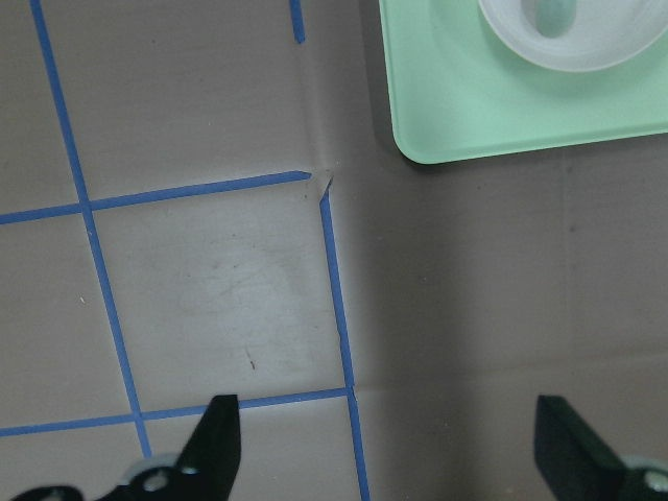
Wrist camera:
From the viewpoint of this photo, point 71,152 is 472 mm away.
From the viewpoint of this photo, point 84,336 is 508 mm away.
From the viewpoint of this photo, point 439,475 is 541 mm away.
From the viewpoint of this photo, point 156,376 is 517 mm away.
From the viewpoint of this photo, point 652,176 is 480 mm away.
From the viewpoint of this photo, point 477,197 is 483 mm away.
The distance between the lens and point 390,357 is 514 mm.
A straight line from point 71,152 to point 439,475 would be 517 mm long.
